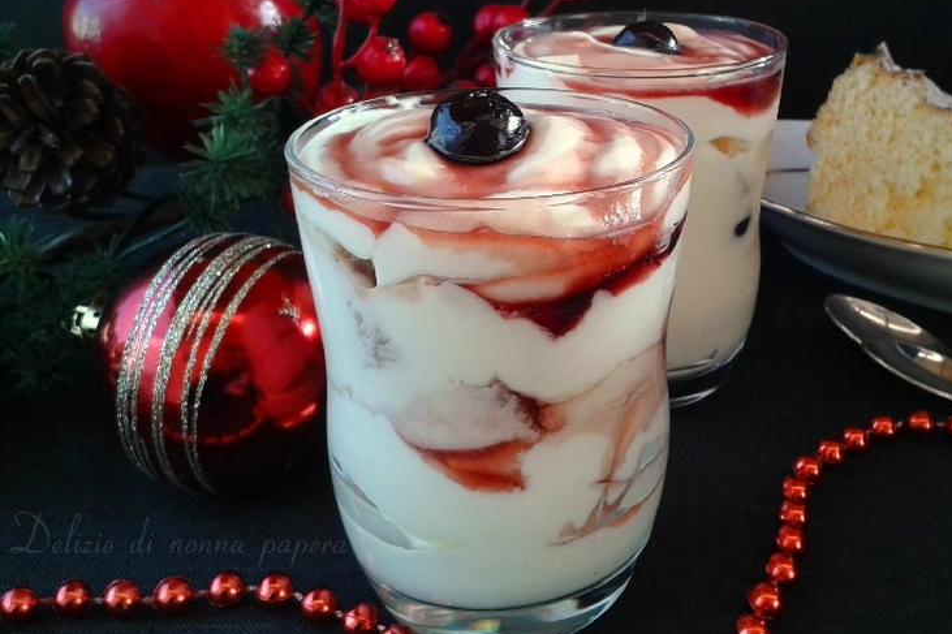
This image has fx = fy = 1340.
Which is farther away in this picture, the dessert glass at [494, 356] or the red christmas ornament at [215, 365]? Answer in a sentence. Of the dessert glass at [494, 356] and the red christmas ornament at [215, 365], the one farther from the camera is the red christmas ornament.
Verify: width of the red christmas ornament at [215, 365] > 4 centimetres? Yes.
